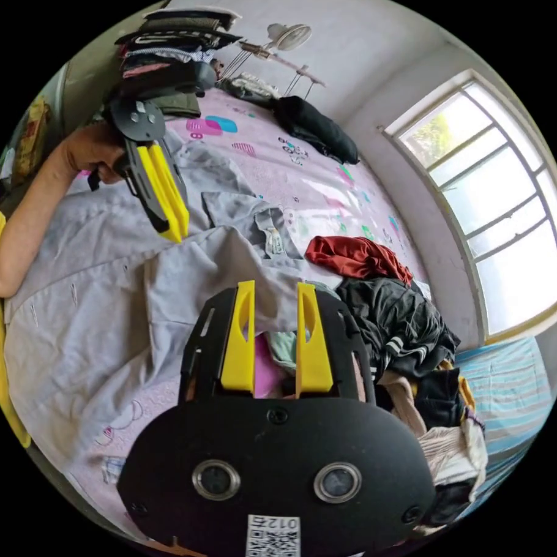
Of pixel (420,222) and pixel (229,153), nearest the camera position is pixel (229,153).
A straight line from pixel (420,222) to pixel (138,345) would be 74 inches long.
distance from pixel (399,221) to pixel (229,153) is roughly 56 inches
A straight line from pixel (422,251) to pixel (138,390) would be 74 inches long.
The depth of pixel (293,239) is 16 inches.
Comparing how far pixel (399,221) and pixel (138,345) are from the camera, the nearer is pixel (138,345).
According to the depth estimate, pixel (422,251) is 48 inches from the camera.
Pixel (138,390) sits 6 inches from the camera.
